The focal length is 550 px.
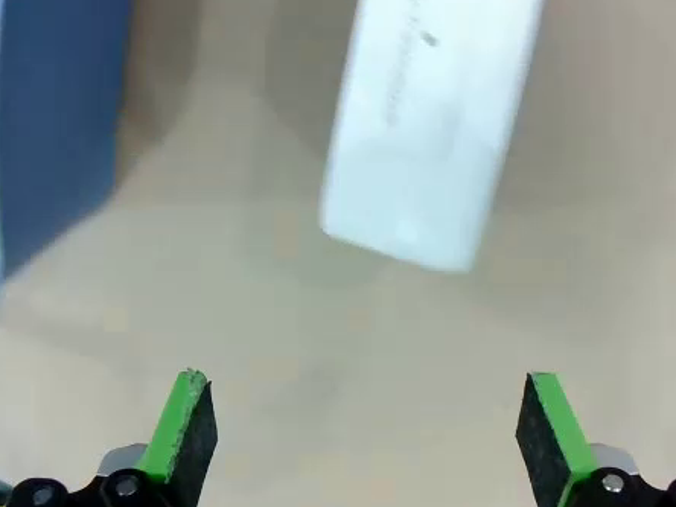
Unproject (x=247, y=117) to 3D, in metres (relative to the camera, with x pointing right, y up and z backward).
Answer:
(-0.040, 0.060, -0.236)

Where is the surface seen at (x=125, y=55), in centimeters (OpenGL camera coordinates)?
(-10.0, 9.3, -23.5)

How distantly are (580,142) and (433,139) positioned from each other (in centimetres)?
9.9

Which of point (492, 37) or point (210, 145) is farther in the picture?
point (210, 145)

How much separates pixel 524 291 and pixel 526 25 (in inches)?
5.31

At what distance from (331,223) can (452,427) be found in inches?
6.14

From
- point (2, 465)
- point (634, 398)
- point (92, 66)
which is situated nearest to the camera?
point (92, 66)

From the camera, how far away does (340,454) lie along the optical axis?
0.959 ft

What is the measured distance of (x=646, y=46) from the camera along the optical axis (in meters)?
0.197

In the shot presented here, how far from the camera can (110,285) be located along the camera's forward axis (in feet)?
0.917

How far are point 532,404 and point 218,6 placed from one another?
200mm

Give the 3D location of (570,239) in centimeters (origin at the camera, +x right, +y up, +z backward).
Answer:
(10.3, 0.6, -23.0)

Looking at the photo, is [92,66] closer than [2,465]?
Yes

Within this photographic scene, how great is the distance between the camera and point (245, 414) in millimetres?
293

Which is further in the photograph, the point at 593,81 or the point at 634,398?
the point at 634,398

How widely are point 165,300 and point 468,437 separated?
6.86 inches

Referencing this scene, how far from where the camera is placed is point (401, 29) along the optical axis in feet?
0.481

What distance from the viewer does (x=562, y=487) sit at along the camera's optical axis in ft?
0.340

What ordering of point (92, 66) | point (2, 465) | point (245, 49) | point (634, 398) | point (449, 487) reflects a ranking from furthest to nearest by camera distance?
point (2, 465) > point (449, 487) > point (634, 398) > point (245, 49) > point (92, 66)

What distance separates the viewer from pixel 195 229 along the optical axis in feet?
0.851

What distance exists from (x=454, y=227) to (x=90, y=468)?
1.029 ft

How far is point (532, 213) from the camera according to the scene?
23.0 centimetres

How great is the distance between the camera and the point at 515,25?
0.140 metres
